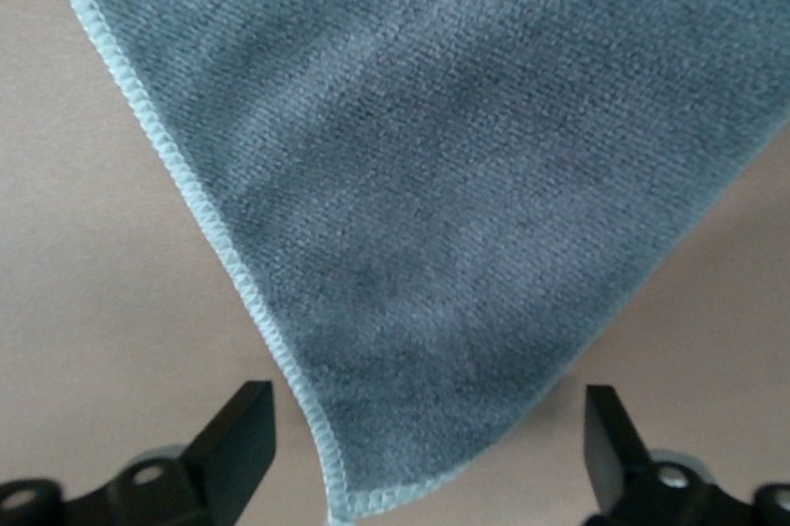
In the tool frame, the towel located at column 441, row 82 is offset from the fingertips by 0cm right, 9cm up and 2cm back.
